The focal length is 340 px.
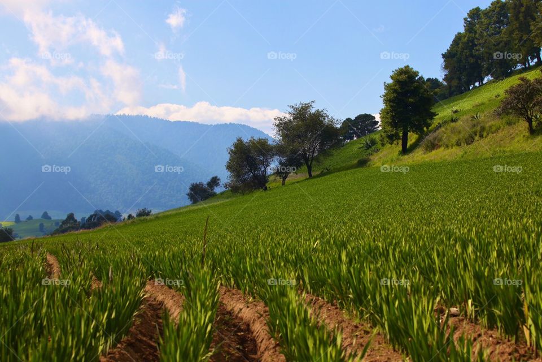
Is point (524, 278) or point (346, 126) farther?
point (346, 126)

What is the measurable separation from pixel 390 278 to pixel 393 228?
258 inches

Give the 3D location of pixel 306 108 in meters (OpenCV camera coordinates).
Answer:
(7.16, -14.60, 69.94)

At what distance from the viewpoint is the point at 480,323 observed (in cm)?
391

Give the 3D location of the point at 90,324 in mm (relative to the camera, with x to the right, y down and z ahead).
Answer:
(-1821, 1451, 3480)

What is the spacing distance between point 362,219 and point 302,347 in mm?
13616

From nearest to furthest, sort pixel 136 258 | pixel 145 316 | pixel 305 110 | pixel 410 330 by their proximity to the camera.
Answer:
pixel 410 330, pixel 145 316, pixel 136 258, pixel 305 110

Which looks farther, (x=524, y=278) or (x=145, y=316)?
(x=145, y=316)

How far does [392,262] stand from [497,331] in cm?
190

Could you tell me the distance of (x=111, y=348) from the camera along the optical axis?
12.6ft

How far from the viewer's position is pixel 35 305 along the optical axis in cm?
409

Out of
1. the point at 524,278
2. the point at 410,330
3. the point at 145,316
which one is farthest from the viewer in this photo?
the point at 145,316

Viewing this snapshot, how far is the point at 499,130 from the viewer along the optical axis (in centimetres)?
3822

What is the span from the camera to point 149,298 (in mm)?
6898

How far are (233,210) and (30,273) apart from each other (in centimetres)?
3290

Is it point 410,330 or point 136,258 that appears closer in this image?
point 410,330

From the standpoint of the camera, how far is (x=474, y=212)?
1300 cm

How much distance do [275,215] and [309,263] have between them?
19812 millimetres

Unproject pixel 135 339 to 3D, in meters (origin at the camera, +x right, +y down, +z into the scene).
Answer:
(-1.70, 1.99, 4.34)

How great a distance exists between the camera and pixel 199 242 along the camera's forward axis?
41.7 feet

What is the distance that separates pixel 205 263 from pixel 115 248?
25.3 ft

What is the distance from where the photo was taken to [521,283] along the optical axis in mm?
3943

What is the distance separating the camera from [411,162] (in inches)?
1853
